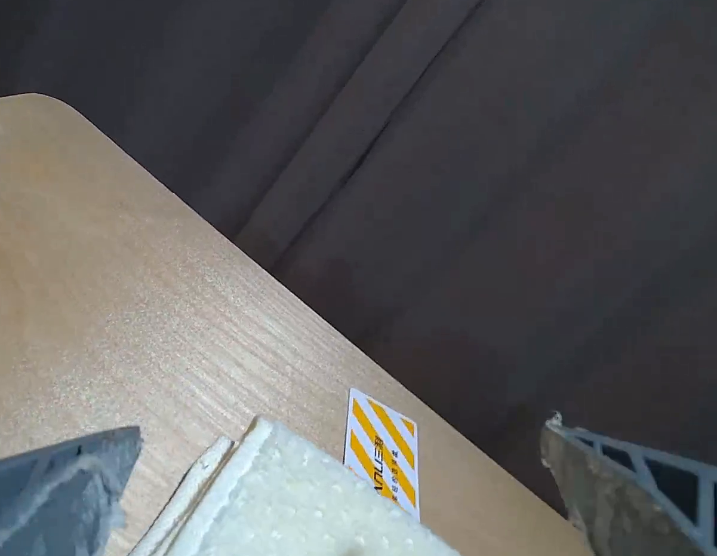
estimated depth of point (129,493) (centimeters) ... 17
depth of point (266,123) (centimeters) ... 83
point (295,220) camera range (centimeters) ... 87
